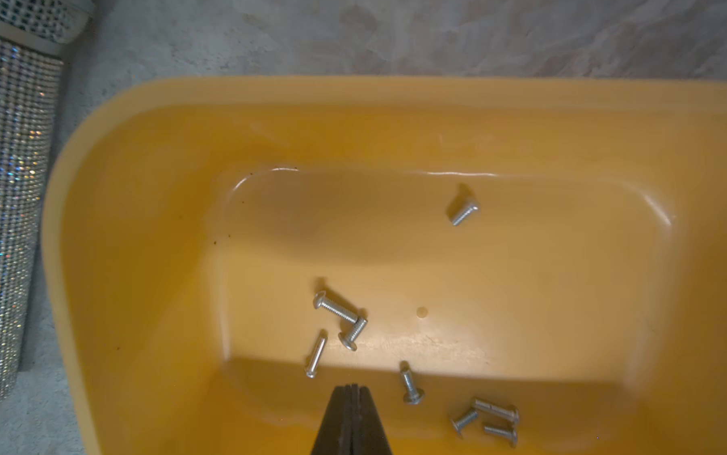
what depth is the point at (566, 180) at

The depth is 12.0 cm.

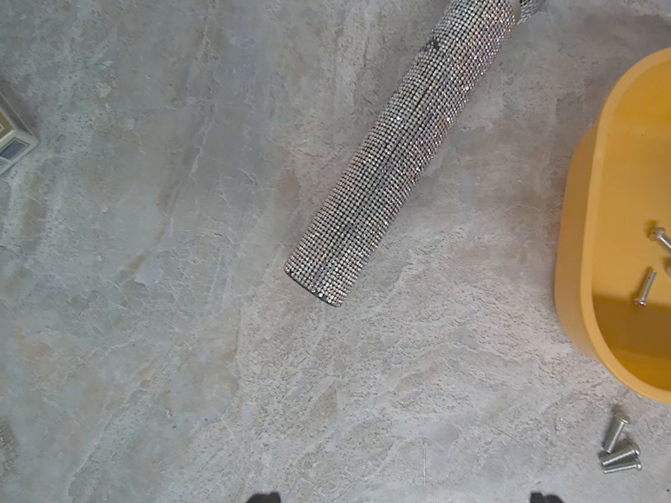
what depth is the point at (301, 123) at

The depth is 27.2 cm.

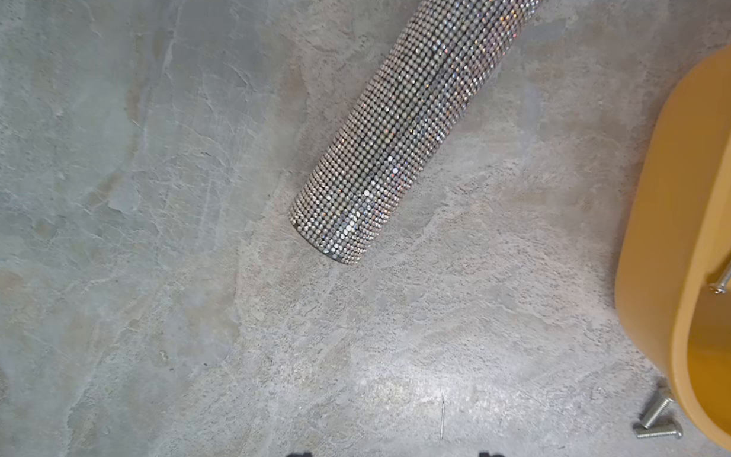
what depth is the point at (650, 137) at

The depth is 18.1 cm.

